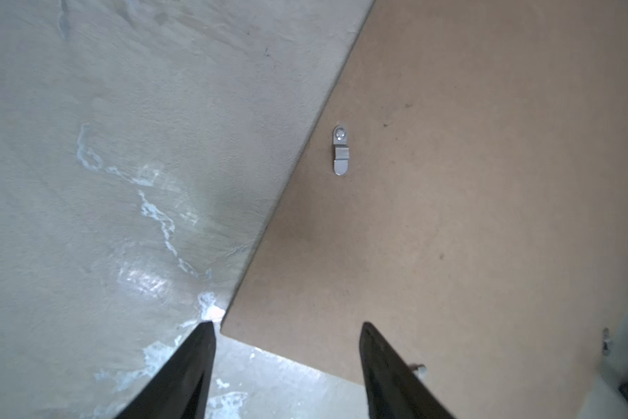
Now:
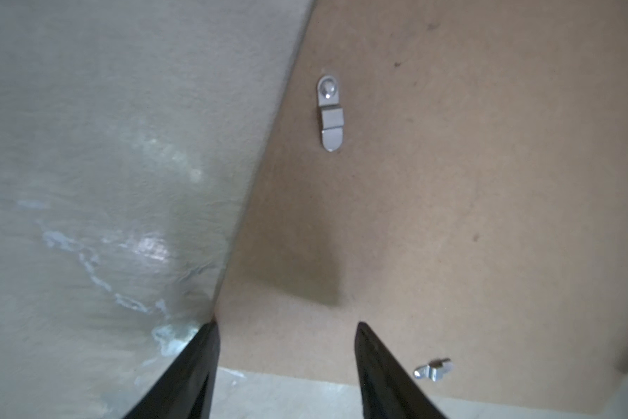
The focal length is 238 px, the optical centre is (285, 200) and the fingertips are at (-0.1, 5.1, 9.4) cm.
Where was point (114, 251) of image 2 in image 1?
[186, 225]
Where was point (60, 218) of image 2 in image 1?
[157, 194]
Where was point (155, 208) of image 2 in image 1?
[221, 197]
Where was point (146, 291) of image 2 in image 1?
[201, 260]
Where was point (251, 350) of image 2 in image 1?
[264, 328]
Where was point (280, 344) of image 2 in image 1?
[288, 326]
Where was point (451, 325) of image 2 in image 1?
[425, 332]
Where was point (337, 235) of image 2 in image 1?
[339, 238]
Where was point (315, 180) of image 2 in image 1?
[326, 193]
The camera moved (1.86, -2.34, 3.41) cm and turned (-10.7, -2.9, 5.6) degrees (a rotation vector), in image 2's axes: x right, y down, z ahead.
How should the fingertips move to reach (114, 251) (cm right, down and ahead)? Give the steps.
In image 1: (186, 225)
Lens distortion: small
Corrected for the turn = (186, 225) rotated by (10.7, 2.9, -5.6) degrees = (201, 189)
Disparity in x = 201 - 114 = 87 px
Pixels from centre = 201 - 285 = -84 px
Depth = (focal length * move right - pixels from centre * move ahead) / disparity = (238 * 1.86 - (-84) * 3.41) / 87 = (442.68 - (-286.44)) / 87 = 729.12 / 87 = 8.4 cm
Right of the camera = (x - centre x) * depth / focal length = (114 - 285) * 8.4 / 238 = -6.0 cm
Down from the camera = (y - centre y) * depth / focal length = (251 - 200) * 8.4 / 238 = 1.8 cm
Offset = (right, down, depth) - fingertips = (-6.0, 1.8, 8.4) - (-0.1, 5.1, 9.4) = (-5.9, -3.3, -1.0) cm
Between the fingers? no
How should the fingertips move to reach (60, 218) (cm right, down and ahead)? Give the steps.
In image 1: (157, 194)
Lens distortion: small
Corrected for the turn = (157, 194) rotated by (10.7, 2.9, -5.6) degrees = (168, 162)
Disparity in x = 168 - 60 = 108 px
Pixels from centre = 168 - 285 = -117 px
Depth = (focal length * move right - pixels from centre * move ahead) / disparity = (238 * 1.86 - (-117) * 3.41) / 108 = (442.68 - (-398.97)) / 108 = 841.65 / 108 = 7.8 cm
Right of the camera = (x - centre x) * depth / focal length = (60 - 285) * 7.8 / 238 = -7.4 cm
Down from the camera = (y - centre y) * depth / focal length = (218 - 200) * 7.8 / 238 = 0.6 cm
Offset = (right, down, depth) - fingertips = (-7.4, 0.6, 7.8) - (-0.1, 5.1, 9.4) = (-7.3, -4.5, -1.6) cm
Between the fingers? no
